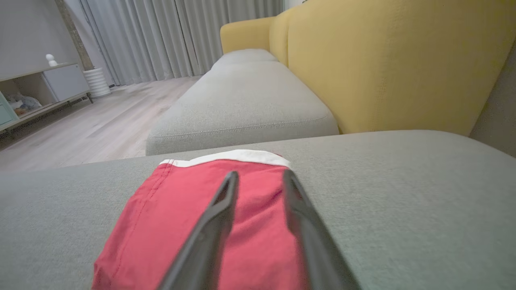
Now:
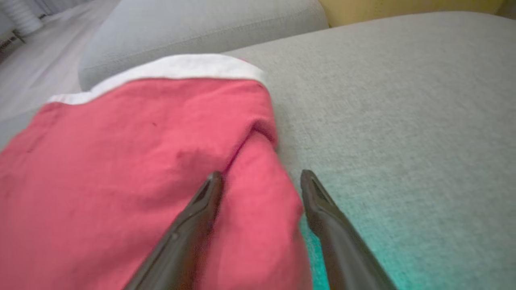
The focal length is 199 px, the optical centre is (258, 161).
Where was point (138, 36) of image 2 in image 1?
[199, 121]
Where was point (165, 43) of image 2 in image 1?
[217, 128]
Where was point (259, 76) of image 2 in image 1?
[287, 165]
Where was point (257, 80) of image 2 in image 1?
[287, 167]
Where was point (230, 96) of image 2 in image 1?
[272, 174]
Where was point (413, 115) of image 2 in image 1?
[382, 199]
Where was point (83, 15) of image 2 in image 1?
[145, 91]
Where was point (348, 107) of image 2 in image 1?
[341, 189]
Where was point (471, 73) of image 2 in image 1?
[426, 176]
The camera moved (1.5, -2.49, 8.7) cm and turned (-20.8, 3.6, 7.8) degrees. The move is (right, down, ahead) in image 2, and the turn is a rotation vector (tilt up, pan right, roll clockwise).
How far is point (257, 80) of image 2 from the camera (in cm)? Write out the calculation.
Match in image 1: (287, 167)
Lens distortion: small
With the camera's turn undone = (287, 167) rotated by (20.8, -3.6, -7.8) degrees = (271, 89)
Shift in x = 271 - 257 = 14 px
Pixels from centre = 271 - 258 = 13 px
Depth = (focal length · move right - pixels from centre · move ahead) / shift = (199 · 1.5 - 13 · 8.7) / 14 = (298.5 - 113.1) / 14 = 185.4 / 14 = 13.2 cm
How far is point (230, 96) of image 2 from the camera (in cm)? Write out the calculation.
Match in image 1: (272, 174)
Lens distortion: small
With the camera's turn undone = (272, 174) rotated by (20.8, -3.6, -7.8) degrees = (256, 99)
Shift in x = 256 - 230 = 26 px
Pixels from centre = 256 - 258 = -2 px
Depth = (focal length · move right - pixels from centre · move ahead) / shift = (199 · 1.5 - (-2) · 8.7) / 26 = (298.5 - (-17.4)) / 26 = 315.9 / 26 = 12.1 cm
